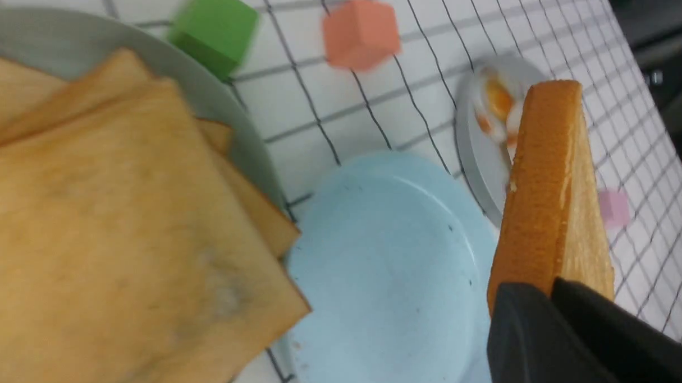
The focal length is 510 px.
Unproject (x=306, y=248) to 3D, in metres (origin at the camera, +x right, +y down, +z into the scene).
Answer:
(-0.019, 0.032, 0.281)

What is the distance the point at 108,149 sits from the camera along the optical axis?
7.35 inches

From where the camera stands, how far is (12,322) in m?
0.157

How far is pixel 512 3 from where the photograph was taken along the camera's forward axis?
538 millimetres

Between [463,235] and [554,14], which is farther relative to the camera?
[554,14]

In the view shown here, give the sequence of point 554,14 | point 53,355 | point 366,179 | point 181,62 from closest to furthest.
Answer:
point 53,355 < point 181,62 < point 366,179 < point 554,14

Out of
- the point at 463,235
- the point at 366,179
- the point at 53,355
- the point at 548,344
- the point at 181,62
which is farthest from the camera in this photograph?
the point at 463,235

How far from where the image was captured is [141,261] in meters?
0.176

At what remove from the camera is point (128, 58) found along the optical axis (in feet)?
0.680

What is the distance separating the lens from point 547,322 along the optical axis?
9.5 cm

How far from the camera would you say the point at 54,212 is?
0.169 m

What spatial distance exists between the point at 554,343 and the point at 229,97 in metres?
0.203

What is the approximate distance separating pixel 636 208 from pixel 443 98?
339mm

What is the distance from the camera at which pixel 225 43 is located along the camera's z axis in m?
0.245

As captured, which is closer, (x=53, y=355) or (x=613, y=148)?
(x=53, y=355)

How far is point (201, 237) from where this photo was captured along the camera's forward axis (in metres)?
0.192

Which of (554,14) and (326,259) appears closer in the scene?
(326,259)

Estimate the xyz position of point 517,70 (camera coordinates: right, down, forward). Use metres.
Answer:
(0.165, -0.113, 0.475)

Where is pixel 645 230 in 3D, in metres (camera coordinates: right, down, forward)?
(0.360, 0.046, 0.601)

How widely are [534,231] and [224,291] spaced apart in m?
0.118

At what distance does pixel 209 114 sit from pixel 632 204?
53.6 cm

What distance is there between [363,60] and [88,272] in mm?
227

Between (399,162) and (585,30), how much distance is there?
458mm
